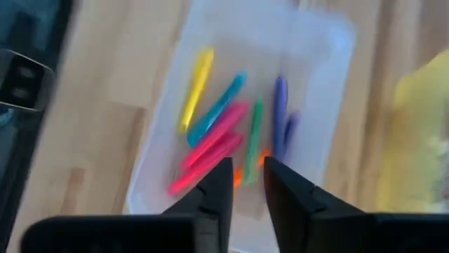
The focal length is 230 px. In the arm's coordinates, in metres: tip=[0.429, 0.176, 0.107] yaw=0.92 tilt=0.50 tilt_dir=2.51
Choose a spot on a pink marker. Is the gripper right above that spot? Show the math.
Pink marker: at (229, 143)
Where the gripper would land: (240, 163)
Gap right in the image ≈ -0.010 m
Gap up in the image ≈ 0.018 m
Image right, in the arm's axes = (cos(yaw), sin(yaw)) = (cos(0.92), sin(0.92)) = (0.606, 0.796)
Image up, in the arm's axes = (-sin(yaw), cos(yaw)) = (-0.796, 0.606)
Move = gap right * image right + gap up * image up = -0.010 * (0.606, 0.796) + 0.018 * (-0.796, 0.606) = (-0.020, 0.003) m
Target = tip + move = (0.429, 0.176) + (-0.020, 0.003) = (0.409, 0.179) m
Length of the move = sqrt((-0.020)^2 + 0.003^2) = 0.02022 m
Lined up (within 0.02 m)? 0.02022 >= 0.02, so no
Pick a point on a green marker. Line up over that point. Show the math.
Green marker: at (250, 171)
Where the gripper would land: (240, 163)
Gap right in the image ≈ 0.009 m
Gap up in the image ≈ -0.008 m
Image right, in the arm's axes = (cos(yaw), sin(yaw)) = (cos(0.92), sin(0.92)) = (0.606, 0.796)
Image up, in the arm's axes = (-sin(yaw), cos(yaw)) = (-0.796, 0.606)
Move = gap right * image right + gap up * image up = 0.009 * (0.606, 0.796) + (-0.008) * (-0.796, 0.606) = (0.012, 0.002) m
Target = tip + move = (0.429, 0.176) + (0.012, 0.002) = (0.441, 0.178) m
Length of the move = sqrt(0.012^2 + 0.002^2) = 0.012 m
Lined up already (within 0.02 m)? 0.012 < 0.02, so yes
